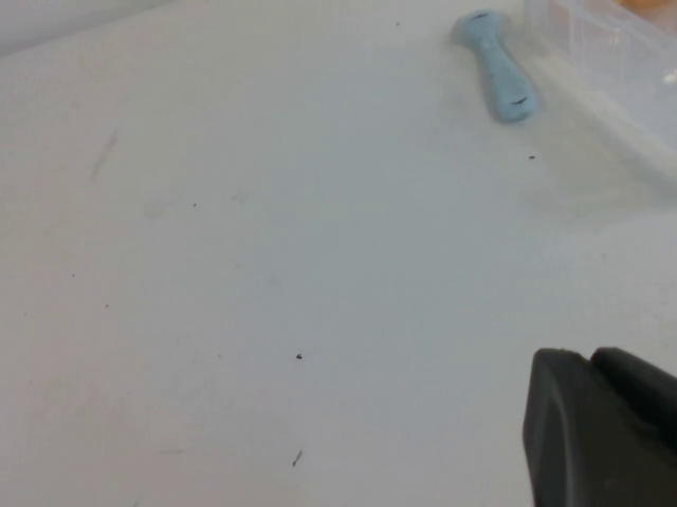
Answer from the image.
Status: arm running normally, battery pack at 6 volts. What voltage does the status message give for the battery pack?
6 volts
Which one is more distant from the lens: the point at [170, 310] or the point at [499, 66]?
point at [499, 66]
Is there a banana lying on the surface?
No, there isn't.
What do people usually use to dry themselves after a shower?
A towel
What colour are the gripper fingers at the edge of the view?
The gripper fingers are black or very dark grey.
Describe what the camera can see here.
A mostly bare, pale surface with small dark specks and faint marks fills the view. A small light blue piece with a rounded end lies near the top right, beside part of a translucent container. Dark gripper fingers show at the lower right edge.
